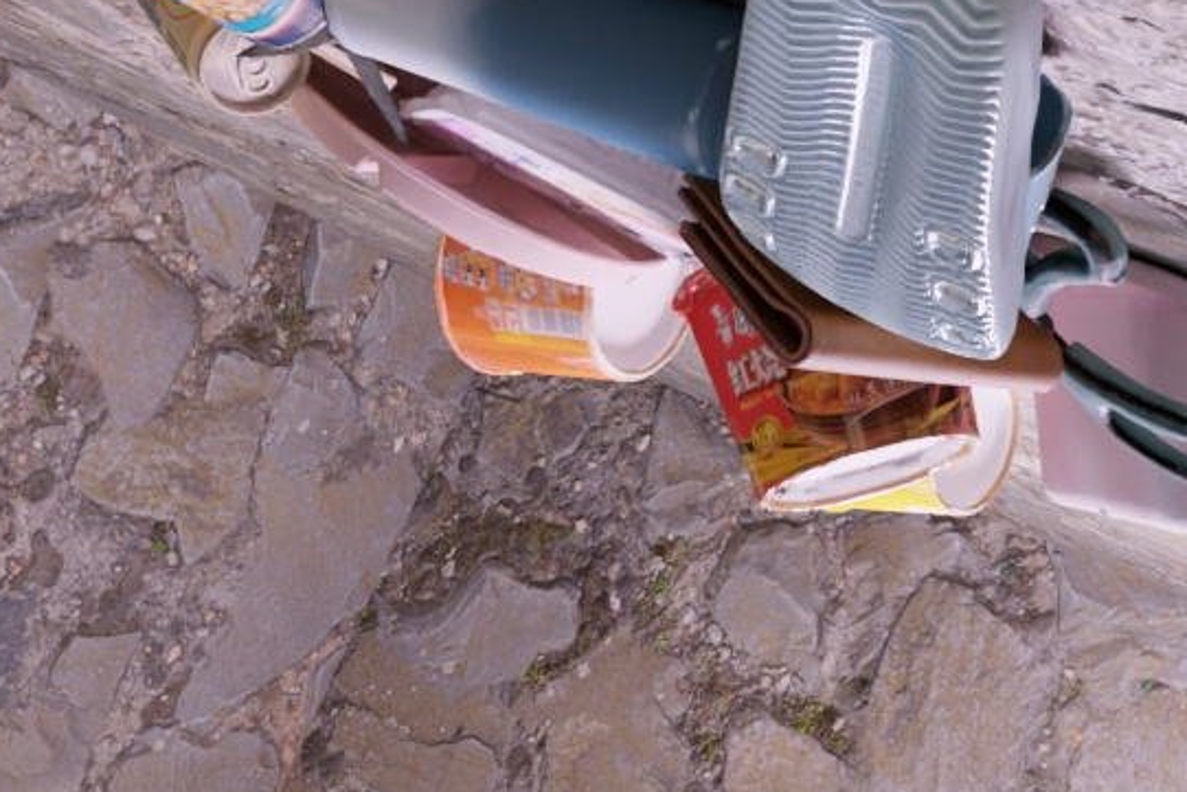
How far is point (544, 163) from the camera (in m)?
0.947
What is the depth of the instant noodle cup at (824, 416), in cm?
95.3
